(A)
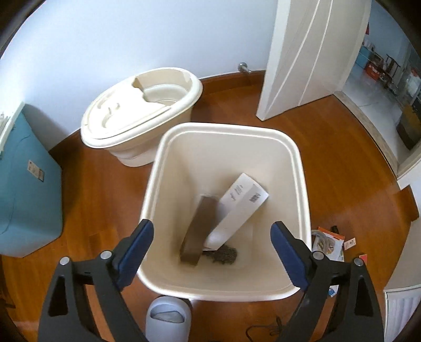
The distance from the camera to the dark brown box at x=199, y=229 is 315 mm.
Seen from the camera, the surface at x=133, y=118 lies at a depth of 340 mm.
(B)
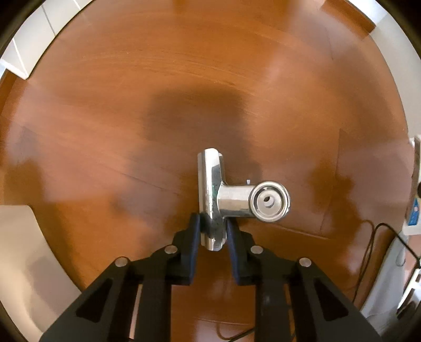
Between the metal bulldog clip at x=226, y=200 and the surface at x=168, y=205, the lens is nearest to the metal bulldog clip at x=226, y=200.
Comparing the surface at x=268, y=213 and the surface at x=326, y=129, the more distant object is the surface at x=326, y=129.
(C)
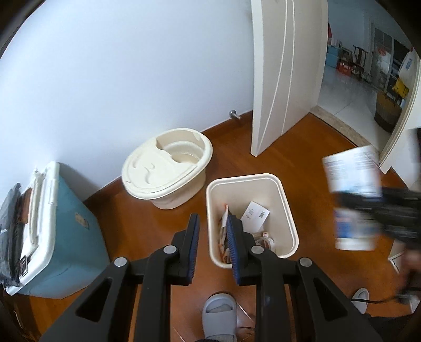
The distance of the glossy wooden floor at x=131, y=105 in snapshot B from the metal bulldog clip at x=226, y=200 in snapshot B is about 115 mm.
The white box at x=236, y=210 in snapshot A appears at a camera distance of 326 mm.
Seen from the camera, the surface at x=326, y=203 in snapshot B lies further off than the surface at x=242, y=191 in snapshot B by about 24 mm.
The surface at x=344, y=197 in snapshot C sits 138 mm from the camera.
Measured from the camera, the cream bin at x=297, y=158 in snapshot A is 214 mm away.
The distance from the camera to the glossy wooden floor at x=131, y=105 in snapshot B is 124 mm.
